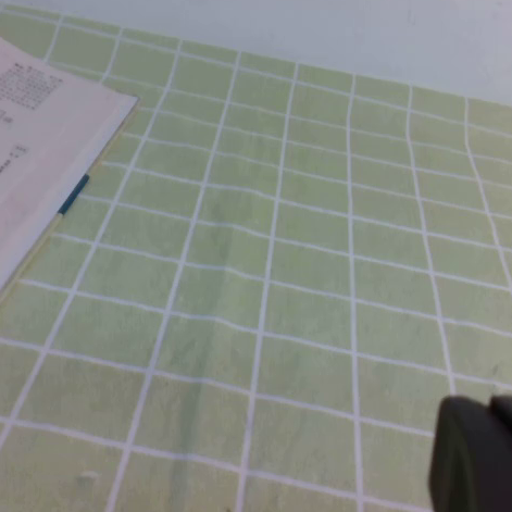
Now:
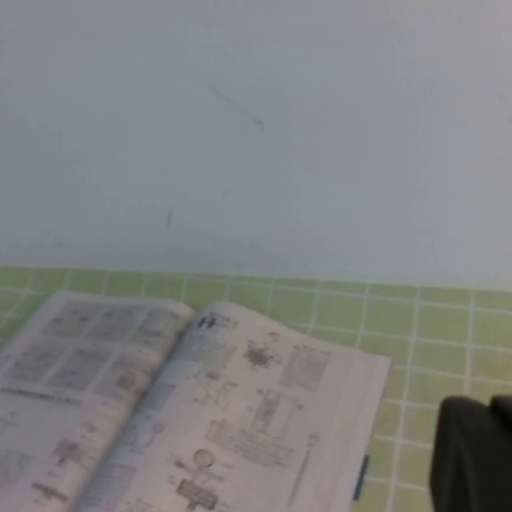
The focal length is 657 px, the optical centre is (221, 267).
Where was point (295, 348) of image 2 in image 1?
[15, 65]
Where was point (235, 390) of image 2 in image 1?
out of view
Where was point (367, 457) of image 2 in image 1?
[88, 177]
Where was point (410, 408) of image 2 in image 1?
[150, 143]
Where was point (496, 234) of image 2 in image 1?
out of view
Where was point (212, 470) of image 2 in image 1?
out of view
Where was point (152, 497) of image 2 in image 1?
out of view
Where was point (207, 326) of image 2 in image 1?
out of view
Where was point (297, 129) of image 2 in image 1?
out of view
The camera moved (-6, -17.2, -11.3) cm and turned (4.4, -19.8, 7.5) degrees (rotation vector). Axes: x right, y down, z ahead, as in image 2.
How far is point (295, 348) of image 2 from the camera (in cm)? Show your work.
Match in image 1: (15, 65)
Lens distortion: small
Corrected for the turn = (15, 65) rotated by (-4.4, 19.8, -7.5) degrees = (230, 140)
Shift in y = 140 - 348 = -208 px
Pixels from centre = 140 - 267 = -127 px
Depth = (focal length * move down - pixels from centre * move ahead) / shift = (657 * (-17.2) - (-127) * (-11.3)) / (-208) = (-11300.4 - 1435.1) / (-208) = -12735.5 / (-208) = 61.2 cm
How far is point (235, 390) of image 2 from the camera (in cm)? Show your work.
Match in image 1: out of view, so can't triangulate
Depth by eye ≈ 57.0 cm
